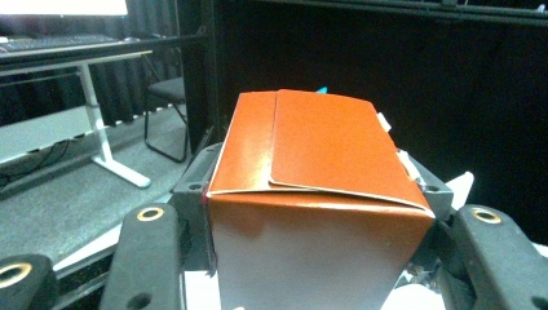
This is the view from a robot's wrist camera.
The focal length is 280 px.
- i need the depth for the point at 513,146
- About 106 cm.
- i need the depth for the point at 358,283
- About 8 cm.
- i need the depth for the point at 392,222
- About 7 cm.
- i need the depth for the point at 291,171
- About 8 cm.
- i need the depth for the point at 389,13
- About 107 cm.
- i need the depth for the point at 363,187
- About 7 cm.
